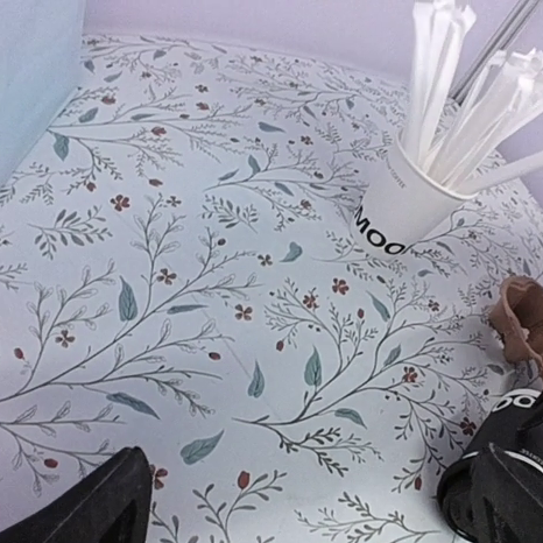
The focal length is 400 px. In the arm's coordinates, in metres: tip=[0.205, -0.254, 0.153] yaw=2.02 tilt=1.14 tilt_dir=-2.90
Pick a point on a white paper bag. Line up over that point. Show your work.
White paper bag: pixel (8, 51)
Spot straight below the gripper: (205, 502)
Gap right in the picture ≈ -0.208 m
Gap up in the picture ≈ 0.216 m
Picture right, in the arm's axes = (cos(yaw), sin(yaw)) = (cos(2.02), sin(2.02)) = (-0.434, 0.901)
Picture up, in the arm's axes = (-sin(yaw), cos(yaw)) = (-0.901, -0.434)
Move = gap right × picture right + gap up × picture up = -0.208 × (-0.434, 0.901) + 0.216 × (-0.901, -0.434) = (-0.104, -0.281) m
Goal = tip + move = (0.205, -0.254) + (-0.104, -0.281) = (0.101, -0.535) m
Distance to move = √((-0.104)² + (-0.281)²) = 0.300 m
Lined up before the move (within 0.02 m)? 0.300 ≥ 0.02, so no
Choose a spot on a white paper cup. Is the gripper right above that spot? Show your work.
White paper cup: pixel (402, 206)
Spot straight below the gripper: (205, 502)
Gap right in the picture ≈ 0.116 m
Gap up in the picture ≈ 0.224 m
Picture right, in the arm's axes = (cos(yaw), sin(yaw)) = (cos(2.02), sin(2.02)) = (-0.434, 0.901)
Picture up, in the arm's axes = (-sin(yaw), cos(yaw)) = (-0.901, -0.434)
Move = gap right × picture right + gap up × picture up = 0.116 × (-0.434, 0.901) + 0.224 × (-0.901, -0.434) = (-0.252, 0.007) m
Goal = tip + move = (0.205, -0.254) + (-0.252, 0.007) = (-0.047, -0.247) m
Distance to move = √((-0.252)² + 0.007²) = 0.252 m
Lined up (within 0.02 m)? 0.252 ≥ 0.02, so no
